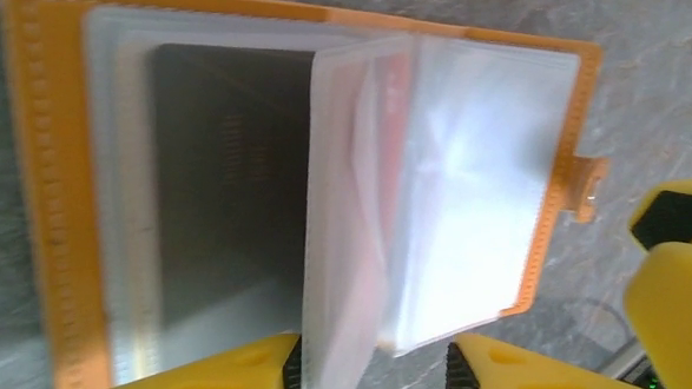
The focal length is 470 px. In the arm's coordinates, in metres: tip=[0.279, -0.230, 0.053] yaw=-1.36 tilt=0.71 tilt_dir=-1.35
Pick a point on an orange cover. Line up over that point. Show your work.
Orange cover: at (48, 4)
Going straight down, the gripper lands at: (290, 277)
Error right in the image: about -0.033 m
Error up in the image: about 0.067 m
Image right, in the arm's axes = (cos(yaw), sin(yaw)) = (cos(-1.36), sin(-1.36)) = (0.209, -0.978)
Image up, in the arm's axes = (-sin(yaw), cos(yaw)) = (0.978, 0.209)
Move = error right * image right + error up * image up = -0.033 * (0.209, -0.978) + 0.067 * (0.978, 0.209) = (0.059, 0.046) m
New position = tip + move = (0.279, -0.230) + (0.059, 0.046) = (0.338, -0.184) m
Distance to move = sqrt(0.059^2 + 0.046^2) = 0.075 m
Already lined up (within 0.02 m)? 0.075 >= 0.02, so no
